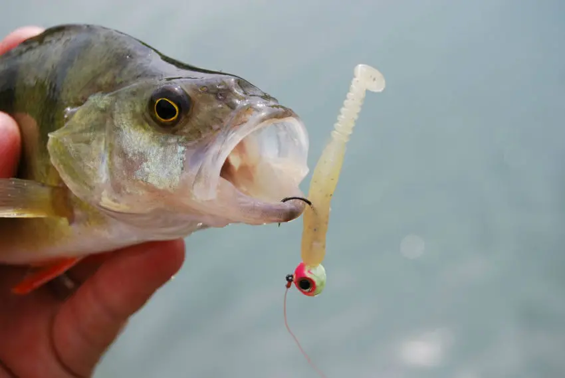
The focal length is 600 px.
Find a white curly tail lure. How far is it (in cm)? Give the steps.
Location: (326, 189)
Endpoints: (291, 335), (363, 64)
Size in the image = √((363 - 291)² + (335 - 64)²) = 280 px
Actual size ≈ 7.4 cm
Distance = focal length × actual size / size in the image = 600 × 7.4 / 280 = 15.9 cm
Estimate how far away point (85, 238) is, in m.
0.18
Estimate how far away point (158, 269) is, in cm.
19.1
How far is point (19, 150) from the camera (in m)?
0.18
